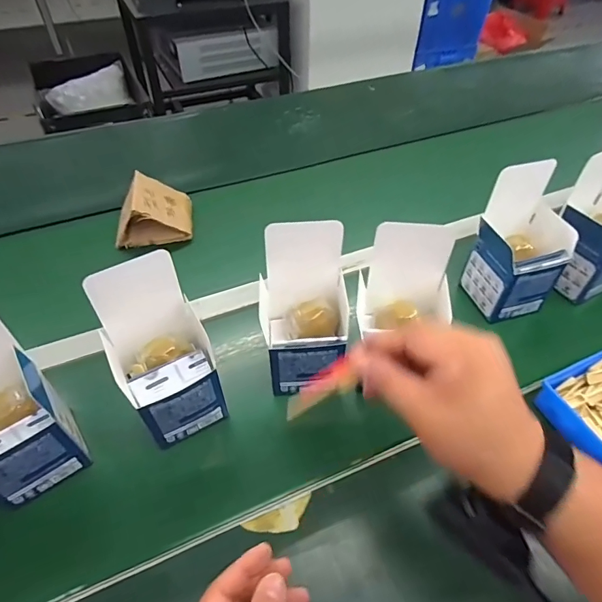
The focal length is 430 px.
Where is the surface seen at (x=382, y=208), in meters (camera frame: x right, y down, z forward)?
(0.237, -0.267, 1.232)

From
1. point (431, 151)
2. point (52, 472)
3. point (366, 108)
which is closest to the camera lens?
point (52, 472)

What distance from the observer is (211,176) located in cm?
104.2

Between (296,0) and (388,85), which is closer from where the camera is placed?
(388,85)

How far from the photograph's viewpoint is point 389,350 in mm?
289

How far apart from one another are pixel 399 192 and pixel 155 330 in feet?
3.123

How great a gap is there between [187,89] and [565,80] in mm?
1630

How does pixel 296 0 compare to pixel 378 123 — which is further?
pixel 296 0

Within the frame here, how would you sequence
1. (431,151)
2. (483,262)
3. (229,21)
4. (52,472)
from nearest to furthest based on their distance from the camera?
(52,472), (483,262), (431,151), (229,21)

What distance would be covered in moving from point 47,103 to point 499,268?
2.437 metres

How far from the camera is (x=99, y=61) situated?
215.6 centimetres

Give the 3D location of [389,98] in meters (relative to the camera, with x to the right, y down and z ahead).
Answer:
(0.223, -0.509, 1.073)

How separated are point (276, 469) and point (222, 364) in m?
0.158

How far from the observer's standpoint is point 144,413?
0.398 meters

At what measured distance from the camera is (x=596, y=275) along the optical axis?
551 mm

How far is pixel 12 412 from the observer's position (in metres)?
0.393

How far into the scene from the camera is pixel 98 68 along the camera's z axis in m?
2.105

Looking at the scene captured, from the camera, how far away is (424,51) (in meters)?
2.230

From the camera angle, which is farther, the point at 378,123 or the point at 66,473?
the point at 378,123

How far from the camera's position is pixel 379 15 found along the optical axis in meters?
2.115

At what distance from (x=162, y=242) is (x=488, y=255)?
47.5cm

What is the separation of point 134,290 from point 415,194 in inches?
39.14

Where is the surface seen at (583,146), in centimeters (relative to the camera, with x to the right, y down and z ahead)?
(72.7, -39.7, 109.7)
